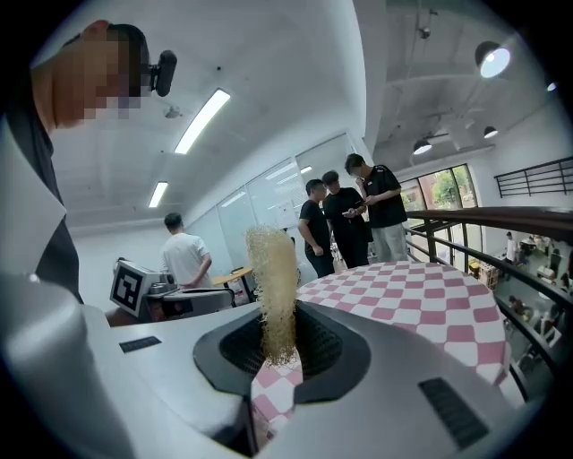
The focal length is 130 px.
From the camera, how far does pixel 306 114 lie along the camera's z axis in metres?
1.870

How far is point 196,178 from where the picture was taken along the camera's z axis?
3.248 meters

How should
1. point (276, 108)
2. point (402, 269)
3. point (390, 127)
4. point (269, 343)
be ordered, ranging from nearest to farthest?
point (269, 343) → point (402, 269) → point (276, 108) → point (390, 127)

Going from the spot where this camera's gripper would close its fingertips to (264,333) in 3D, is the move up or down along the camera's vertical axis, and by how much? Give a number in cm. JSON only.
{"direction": "down", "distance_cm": 2.2}

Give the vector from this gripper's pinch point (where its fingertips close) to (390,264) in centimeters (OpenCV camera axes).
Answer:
(67.2, 16.5, 60.4)

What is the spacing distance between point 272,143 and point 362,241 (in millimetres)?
2223

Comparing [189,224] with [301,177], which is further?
[189,224]

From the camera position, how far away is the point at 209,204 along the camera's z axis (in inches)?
127.07

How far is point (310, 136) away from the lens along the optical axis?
1.931 metres

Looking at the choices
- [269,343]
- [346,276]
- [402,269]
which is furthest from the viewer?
[346,276]

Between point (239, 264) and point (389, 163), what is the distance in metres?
5.534

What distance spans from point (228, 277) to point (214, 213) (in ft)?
6.017

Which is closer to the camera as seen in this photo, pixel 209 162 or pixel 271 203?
pixel 271 203

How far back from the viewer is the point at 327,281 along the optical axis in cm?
85.5

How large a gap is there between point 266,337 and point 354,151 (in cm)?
231.5

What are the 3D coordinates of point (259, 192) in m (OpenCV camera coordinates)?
(-0.516, -0.736, 2.505)

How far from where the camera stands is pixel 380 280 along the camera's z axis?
60.3cm

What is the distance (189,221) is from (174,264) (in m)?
3.622

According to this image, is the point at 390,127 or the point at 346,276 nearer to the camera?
the point at 346,276

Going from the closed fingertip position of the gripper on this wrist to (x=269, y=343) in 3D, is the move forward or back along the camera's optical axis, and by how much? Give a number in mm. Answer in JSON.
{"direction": "back", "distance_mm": 24}

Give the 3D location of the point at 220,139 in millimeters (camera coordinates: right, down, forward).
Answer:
(-1373, -1918, 2346)

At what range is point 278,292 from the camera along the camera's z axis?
0.087 meters

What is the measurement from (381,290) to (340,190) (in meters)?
1.310

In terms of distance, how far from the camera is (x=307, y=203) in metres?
1.451

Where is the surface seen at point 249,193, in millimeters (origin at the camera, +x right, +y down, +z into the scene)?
(-741, -755, 2612)

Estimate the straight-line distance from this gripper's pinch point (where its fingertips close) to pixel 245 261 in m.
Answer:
2.972

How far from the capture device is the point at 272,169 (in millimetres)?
2318
